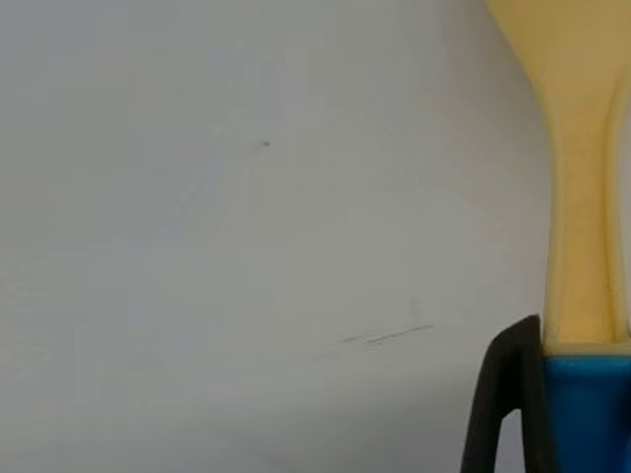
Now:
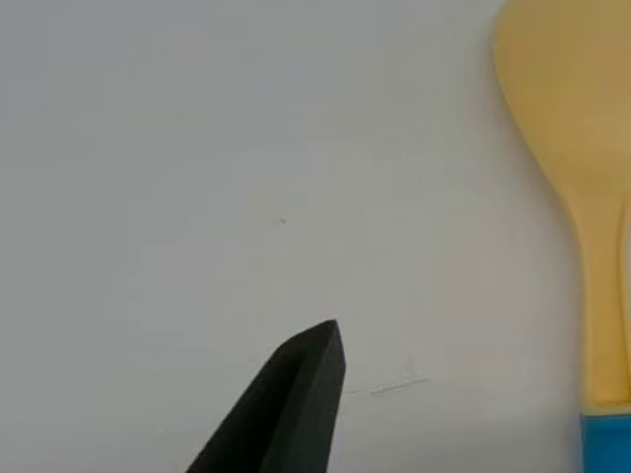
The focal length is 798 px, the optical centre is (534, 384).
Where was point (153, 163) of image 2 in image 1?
[109, 77]
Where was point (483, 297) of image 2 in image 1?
[493, 229]
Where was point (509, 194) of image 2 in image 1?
[522, 107]
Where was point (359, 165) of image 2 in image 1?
[347, 76]
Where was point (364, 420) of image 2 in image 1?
[356, 373]
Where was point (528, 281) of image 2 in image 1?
[545, 210]
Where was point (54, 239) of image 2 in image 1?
out of view
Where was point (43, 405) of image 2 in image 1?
out of view
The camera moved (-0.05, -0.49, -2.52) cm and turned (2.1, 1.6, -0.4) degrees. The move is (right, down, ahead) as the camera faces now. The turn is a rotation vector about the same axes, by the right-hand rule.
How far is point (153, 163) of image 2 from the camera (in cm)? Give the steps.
In image 1: (109, 77)
Lens distortion: small
Corrected for the turn = (109, 77) rotated by (-2.1, -1.6, 0.4) degrees = (88, 103)
Parallax in x = 88 − 153 = -65 px
Pixels from centre = 88 − 534 = -446 px
Depth = (focal length × move right − pixels from centre × move ahead) / parallax = (798 × (-0.05) − (-446) × (-2.52)) / (-65) = (-39.9 − 1123.92) / (-65) = -1163.82 / (-65) = 17.9 cm
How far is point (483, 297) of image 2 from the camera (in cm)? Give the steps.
In image 1: (493, 229)
Lens distortion: small
Corrected for the turn = (493, 229) rotated by (-2.1, -1.6, 0.4) degrees = (472, 259)
Parallax in y = 259 − 297 = -38 px
Pixels from centre = 259 − 384 = -125 px
Depth = (focal length × move down − pixels from centre × move ahead) / parallax = (798 × (-0.49) − (-125) × (-2.52)) / (-38) = (-391.02 − 315) / (-38) = -706.02 / (-38) = 18.6 cm
